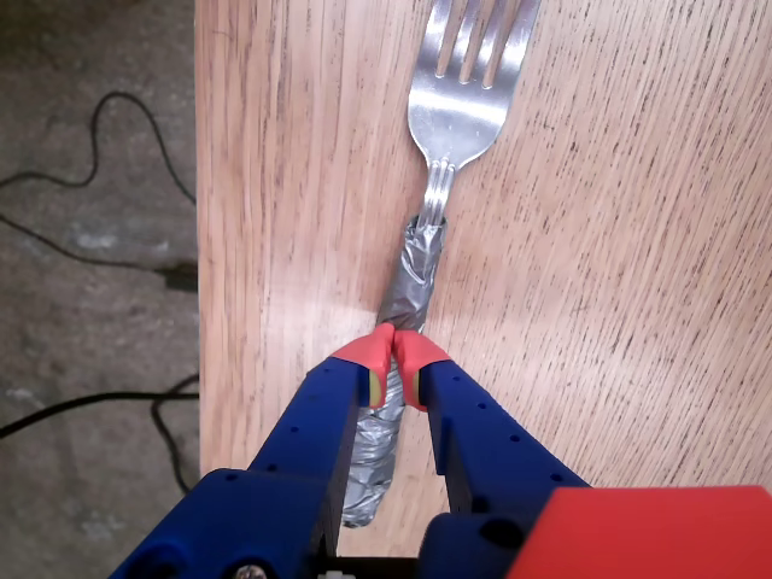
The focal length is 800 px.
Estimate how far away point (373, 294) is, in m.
0.213
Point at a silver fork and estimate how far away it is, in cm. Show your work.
Location: (456, 117)
Opposite edges: (409, 93), (503, 120)
Size in pixels = sqrt((503 - 409)**2 + (120 - 93)**2) = 98 px
Physical size ~ 2.2 cm
Depth = focal length * physical size / size in pixels = 800 * 2.2 / 98 = 18.0 cm
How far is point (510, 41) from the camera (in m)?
0.174
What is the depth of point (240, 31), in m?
0.176
